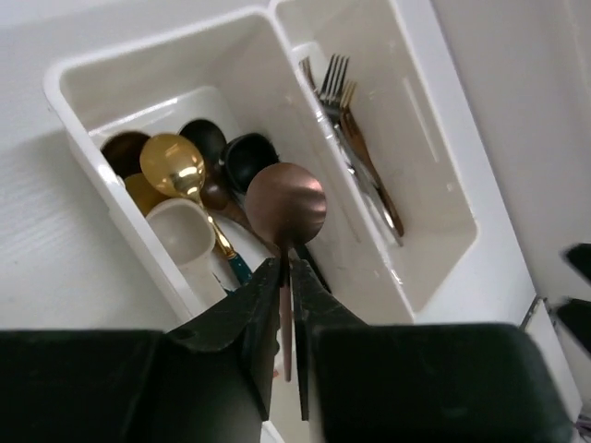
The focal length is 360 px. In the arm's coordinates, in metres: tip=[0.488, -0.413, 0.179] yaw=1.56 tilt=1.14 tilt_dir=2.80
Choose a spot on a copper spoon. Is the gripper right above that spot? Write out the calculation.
Copper spoon: pixel (286, 198)
Spot straight below the gripper: (184, 271)
Error right in the image ≈ -0.016 m, ignoring height (the point only appears right of the landing spot because of the viewpoint)
Error up in the image ≈ 0.022 m
Image right, in the arm's axes = (cos(yaw), sin(yaw)) = (cos(1.56), sin(1.56)) = (0.011, 1.000)
Image up, in the arm's axes = (-sin(yaw), cos(yaw)) = (-1.000, 0.011)
Move = error right * image right + error up * image up = -0.016 * (0.011, 1.000) + 0.022 * (-1.000, 0.011) = (-0.022, -0.016) m
Target = tip + move = (0.488, -0.413) + (-0.022, -0.016) = (0.466, -0.429) m
Distance to move = sqrt((-0.022)^2 + (-0.016)^2) = 0.027 m
Lined up (within 0.02 m)? 0.027 >= 0.02, so no
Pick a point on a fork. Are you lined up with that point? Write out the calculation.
Fork: pixel (354, 134)
Spot straight below the gripper: (184, 271)
Error right in the image ≈ 0.181 m
Error up in the image ≈ 0.148 m
Image right, in the arm's axes = (cos(yaw), sin(yaw)) = (cos(1.56), sin(1.56)) = (0.011, 1.000)
Image up, in the arm's axes = (-sin(yaw), cos(yaw)) = (-1.000, 0.011)
Move = error right * image right + error up * image up = 0.181 * (0.011, 1.000) + 0.148 * (-1.000, 0.011) = (-0.146, 0.183) m
Target = tip + move = (0.488, -0.413) + (-0.146, 0.183) = (0.342, -0.230) m
Distance to move = sqrt((-0.146)^2 + 0.183^2) = 0.234 m
Lined up (within 0.02 m)? 0.234 >= 0.02, so no
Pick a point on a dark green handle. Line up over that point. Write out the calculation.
Dark green handle: pixel (241, 269)
Spot straight below the gripper: (184, 271)
Error right in the image ≈ 0.047 m
Error up in the image ≈ 0.003 m
Image right, in the arm's axes = (cos(yaw), sin(yaw)) = (cos(1.56), sin(1.56)) = (0.011, 1.000)
Image up, in the arm's axes = (-sin(yaw), cos(yaw)) = (-1.000, 0.011)
Move = error right * image right + error up * image up = 0.047 * (0.011, 1.000) + 0.003 * (-1.000, 0.011) = (-0.002, 0.047) m
Target = tip + move = (0.488, -0.413) + (-0.002, 0.047) = (0.486, -0.366) m
Distance to move = sqrt((-0.002)^2 + 0.047^2) = 0.047 m
Lined up before moving (within 0.02 m)? 0.047 >= 0.02, so no
